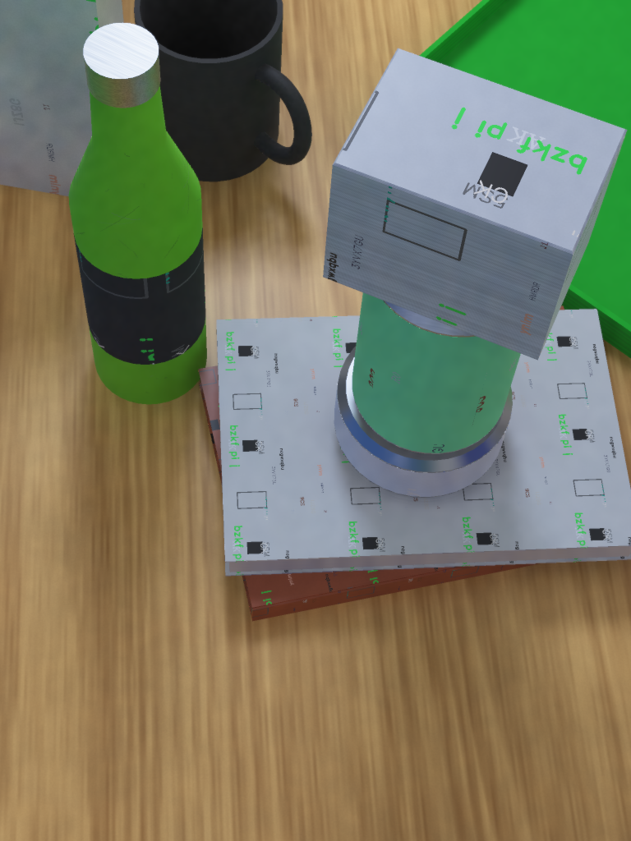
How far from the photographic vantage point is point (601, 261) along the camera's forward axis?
83.4 cm

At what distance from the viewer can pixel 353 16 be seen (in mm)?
921

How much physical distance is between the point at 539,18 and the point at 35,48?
340 mm

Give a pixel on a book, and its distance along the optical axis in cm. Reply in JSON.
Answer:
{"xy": [366, 526], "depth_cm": 71.4}

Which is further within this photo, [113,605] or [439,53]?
[439,53]

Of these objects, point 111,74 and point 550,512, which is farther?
point 550,512

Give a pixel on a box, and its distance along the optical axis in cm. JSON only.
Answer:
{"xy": [467, 201], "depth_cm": 53.8}

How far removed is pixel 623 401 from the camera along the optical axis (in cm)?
79.3

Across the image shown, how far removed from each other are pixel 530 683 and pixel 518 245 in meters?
0.260

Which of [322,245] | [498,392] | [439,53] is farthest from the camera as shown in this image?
[439,53]

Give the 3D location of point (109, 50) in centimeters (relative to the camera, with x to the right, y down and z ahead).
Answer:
(-8.2, -14.8, 59.2)

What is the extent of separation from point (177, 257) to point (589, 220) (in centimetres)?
20.8

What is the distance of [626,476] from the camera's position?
2.407 feet

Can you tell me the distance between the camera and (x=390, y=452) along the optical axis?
695 millimetres

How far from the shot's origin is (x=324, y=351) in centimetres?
76.2

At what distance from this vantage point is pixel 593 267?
2.728 feet

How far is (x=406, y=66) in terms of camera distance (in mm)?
569

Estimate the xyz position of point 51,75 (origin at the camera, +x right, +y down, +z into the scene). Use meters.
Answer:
(-0.135, -0.176, 0.755)

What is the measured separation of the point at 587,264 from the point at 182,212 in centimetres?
27.3
